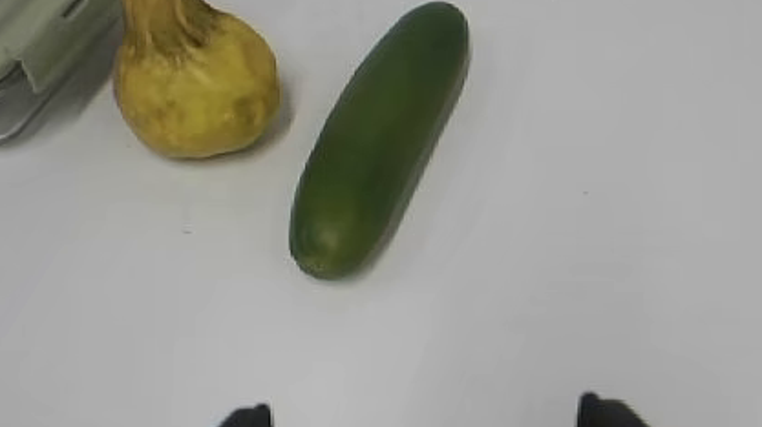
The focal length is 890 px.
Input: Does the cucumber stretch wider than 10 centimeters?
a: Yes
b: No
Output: b
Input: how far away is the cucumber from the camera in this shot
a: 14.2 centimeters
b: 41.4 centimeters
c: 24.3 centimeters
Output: b
